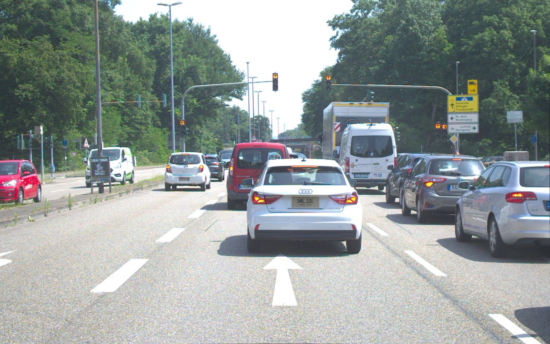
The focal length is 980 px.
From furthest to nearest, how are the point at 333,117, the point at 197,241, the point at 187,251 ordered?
the point at 333,117 > the point at 197,241 > the point at 187,251

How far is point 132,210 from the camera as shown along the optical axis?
964 inches

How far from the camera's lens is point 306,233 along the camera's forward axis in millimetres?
14000

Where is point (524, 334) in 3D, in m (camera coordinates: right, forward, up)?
(2.11, 8.26, -1.38)

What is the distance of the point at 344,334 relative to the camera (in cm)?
819

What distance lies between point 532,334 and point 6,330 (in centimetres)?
442

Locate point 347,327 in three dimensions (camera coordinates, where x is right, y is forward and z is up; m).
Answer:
(0.64, 8.49, -1.36)

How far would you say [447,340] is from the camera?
7.98 m

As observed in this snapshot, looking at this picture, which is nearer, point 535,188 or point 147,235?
point 535,188

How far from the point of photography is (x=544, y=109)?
62608 millimetres

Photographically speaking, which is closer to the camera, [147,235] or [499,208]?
[499,208]

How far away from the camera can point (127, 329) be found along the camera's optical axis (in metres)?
8.39

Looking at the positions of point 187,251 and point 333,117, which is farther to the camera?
point 333,117

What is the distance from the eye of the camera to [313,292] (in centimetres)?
1050

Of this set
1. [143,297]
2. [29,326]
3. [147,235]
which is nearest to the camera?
[29,326]

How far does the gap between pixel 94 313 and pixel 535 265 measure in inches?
265

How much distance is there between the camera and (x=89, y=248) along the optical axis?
599 inches

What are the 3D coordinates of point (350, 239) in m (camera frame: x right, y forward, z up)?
(1.12, 14.13, -1.01)

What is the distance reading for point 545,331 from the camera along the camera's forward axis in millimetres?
8365

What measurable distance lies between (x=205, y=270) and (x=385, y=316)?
3878mm

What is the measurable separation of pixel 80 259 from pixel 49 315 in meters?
4.71

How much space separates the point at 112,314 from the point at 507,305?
3.90m

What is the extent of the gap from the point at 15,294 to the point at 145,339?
2.87m
